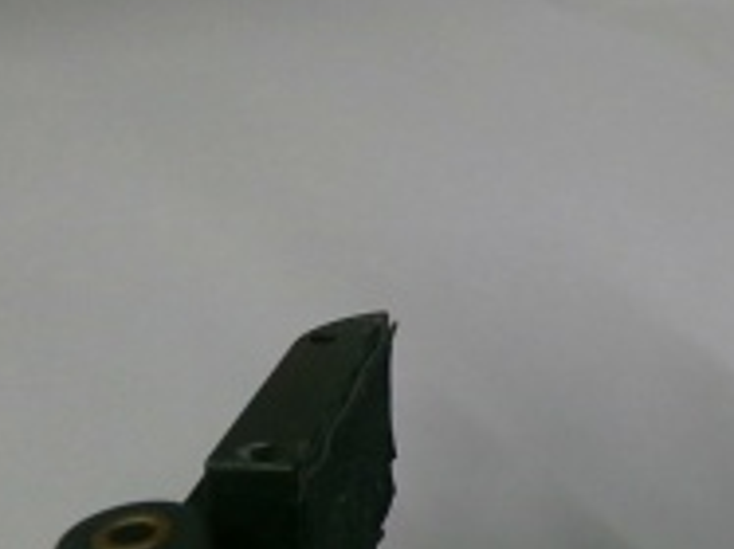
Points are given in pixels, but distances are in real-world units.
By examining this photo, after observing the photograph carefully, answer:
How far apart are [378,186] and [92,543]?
124mm

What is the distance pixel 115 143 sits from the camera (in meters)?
0.21

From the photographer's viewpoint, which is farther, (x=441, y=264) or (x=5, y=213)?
(x=5, y=213)

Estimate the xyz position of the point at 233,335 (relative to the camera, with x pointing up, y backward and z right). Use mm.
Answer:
(-11, -164, -24)

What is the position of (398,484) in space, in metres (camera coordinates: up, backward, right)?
(-0.034, -0.138, 0.005)

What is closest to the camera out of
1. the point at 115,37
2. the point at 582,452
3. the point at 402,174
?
the point at 582,452

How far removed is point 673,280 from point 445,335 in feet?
0.15

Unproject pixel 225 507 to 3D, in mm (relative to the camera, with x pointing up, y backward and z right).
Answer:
(-19, -72, -11)

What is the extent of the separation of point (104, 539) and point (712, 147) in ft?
0.51

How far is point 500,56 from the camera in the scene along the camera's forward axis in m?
0.21

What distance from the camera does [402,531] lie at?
133 millimetres

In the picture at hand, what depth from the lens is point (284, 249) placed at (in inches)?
6.96

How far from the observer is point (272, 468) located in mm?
70

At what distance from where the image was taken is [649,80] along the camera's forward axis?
7.84 inches

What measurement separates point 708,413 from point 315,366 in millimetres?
81

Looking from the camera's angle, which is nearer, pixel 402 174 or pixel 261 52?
pixel 402 174

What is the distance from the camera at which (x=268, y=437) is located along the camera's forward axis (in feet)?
0.25

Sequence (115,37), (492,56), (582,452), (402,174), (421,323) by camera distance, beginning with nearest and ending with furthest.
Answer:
(582,452)
(421,323)
(402,174)
(492,56)
(115,37)

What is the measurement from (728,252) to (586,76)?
0.208 ft

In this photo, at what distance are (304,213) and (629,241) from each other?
0.07 metres

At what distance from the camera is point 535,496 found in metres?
0.13

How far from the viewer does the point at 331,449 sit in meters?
0.08
